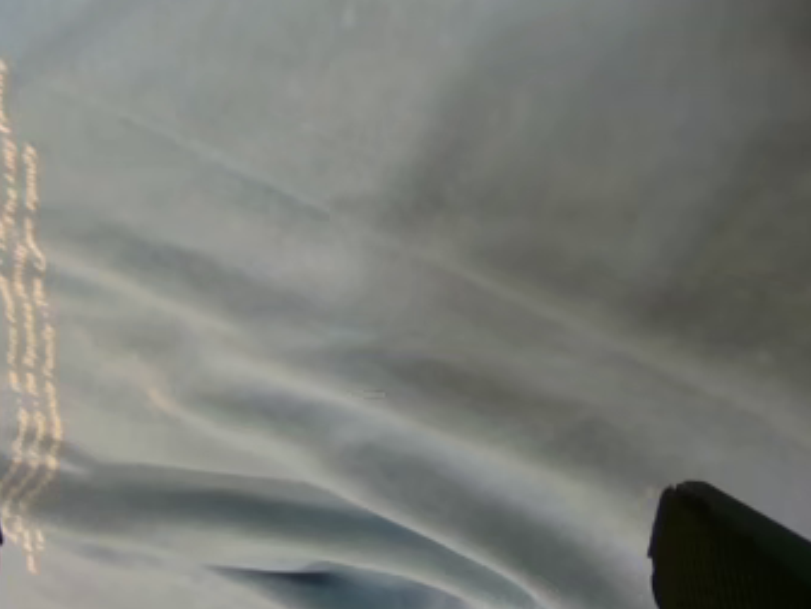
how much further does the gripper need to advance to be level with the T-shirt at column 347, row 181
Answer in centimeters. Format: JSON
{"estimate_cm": 9.9}
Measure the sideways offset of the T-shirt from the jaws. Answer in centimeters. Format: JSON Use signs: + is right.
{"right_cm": 0.5}
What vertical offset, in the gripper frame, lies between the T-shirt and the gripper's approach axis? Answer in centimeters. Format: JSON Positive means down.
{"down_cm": -0.7}
